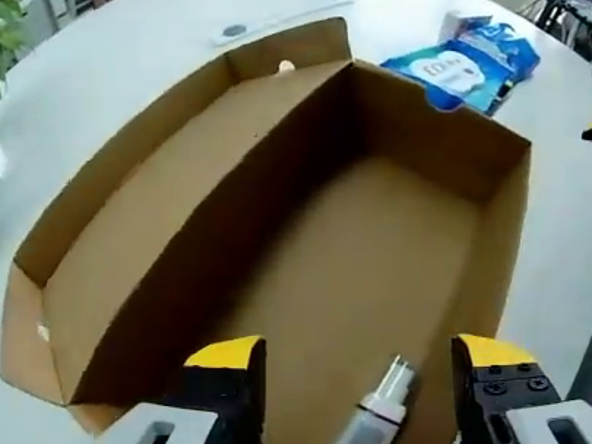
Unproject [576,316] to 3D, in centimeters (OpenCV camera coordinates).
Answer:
(24.7, 9.4, 18.3)

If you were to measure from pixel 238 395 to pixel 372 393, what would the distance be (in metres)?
0.117

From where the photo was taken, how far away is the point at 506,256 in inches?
5.43

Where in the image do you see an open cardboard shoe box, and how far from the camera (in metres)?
[322, 222], 0.241 metres

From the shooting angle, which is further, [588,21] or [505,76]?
[588,21]

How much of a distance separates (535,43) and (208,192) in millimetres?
730

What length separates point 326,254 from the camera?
0.228m

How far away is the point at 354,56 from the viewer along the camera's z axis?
363mm

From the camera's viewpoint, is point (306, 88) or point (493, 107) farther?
point (493, 107)

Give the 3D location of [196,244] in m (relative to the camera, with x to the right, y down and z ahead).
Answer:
(-0.056, 0.013, 0.165)

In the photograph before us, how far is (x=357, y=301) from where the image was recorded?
20.9 cm

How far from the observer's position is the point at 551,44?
1.482ft

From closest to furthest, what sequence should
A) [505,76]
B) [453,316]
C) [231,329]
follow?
[453,316] → [231,329] → [505,76]

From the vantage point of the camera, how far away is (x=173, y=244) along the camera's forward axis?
147 millimetres

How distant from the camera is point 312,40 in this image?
0.741 ft

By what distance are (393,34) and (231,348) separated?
0.480 meters

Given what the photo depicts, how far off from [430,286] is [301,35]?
0.230m

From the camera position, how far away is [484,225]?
210 mm
